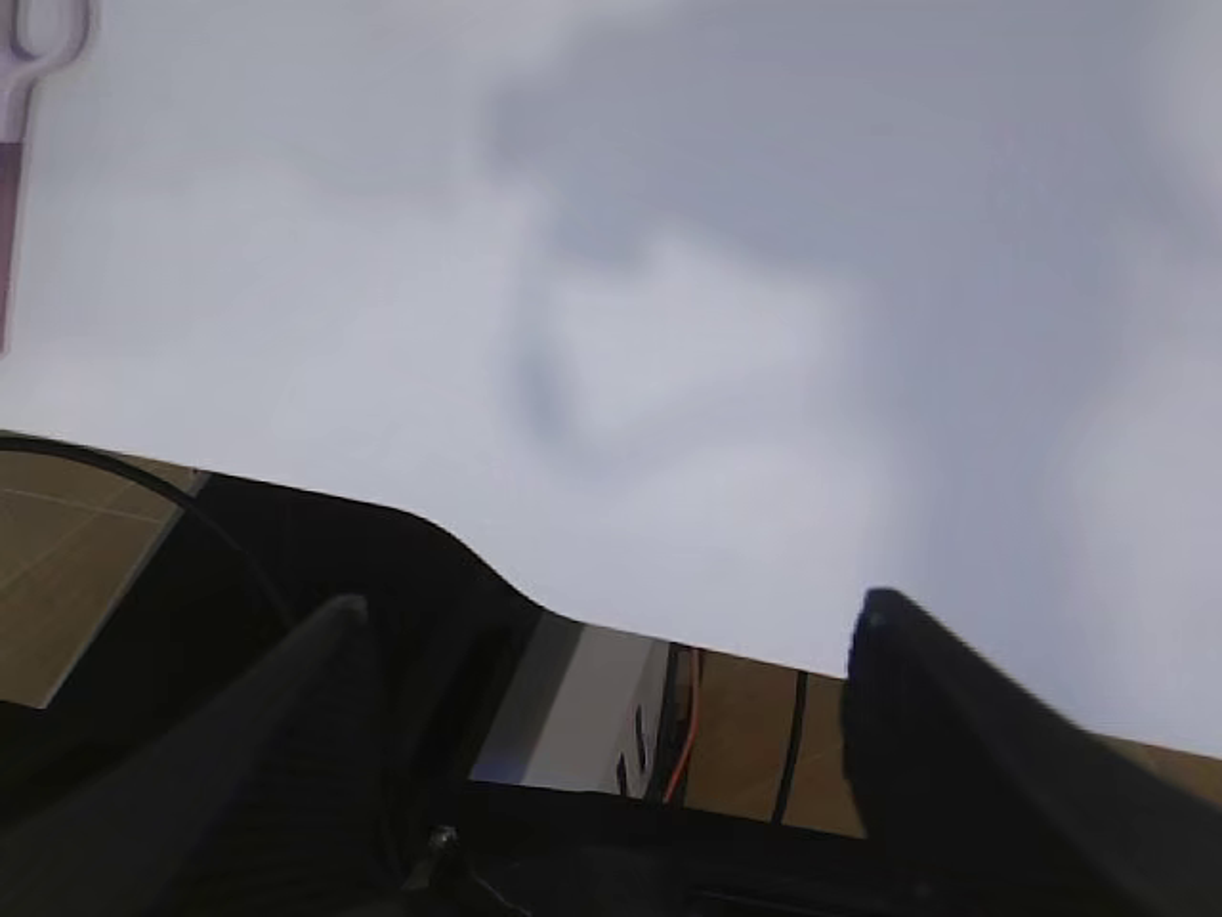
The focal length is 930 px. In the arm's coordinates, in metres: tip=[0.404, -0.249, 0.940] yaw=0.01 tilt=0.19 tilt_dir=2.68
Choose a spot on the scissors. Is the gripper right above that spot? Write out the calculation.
Scissors: pixel (23, 65)
Going straight down, the gripper lands at: (687, 340)
Gap right in the image ≈ -0.185 m
Gap up in the image ≈ 0.071 m
Image right, in the arm's axes = (cos(yaw), sin(yaw)) = (cos(0.01), sin(0.01)) = (1.000, 0.010)
Image up, in the arm's axes = (-sin(yaw), cos(yaw)) = (-0.010, 1.000)
Move = gap right * image right + gap up * image up = -0.185 * (1.000, 0.010) + 0.071 * (-0.010, 1.000) = (-0.186, 0.069) m
New position = tip + move = (0.404, -0.249) + (-0.186, 0.069) = (0.218, -0.180) m
Distance to move = sqrt((-0.186)^2 + 0.069^2) = 0.198 m
Lined up (within 0.02 m)? 0.198 >= 0.02, so no
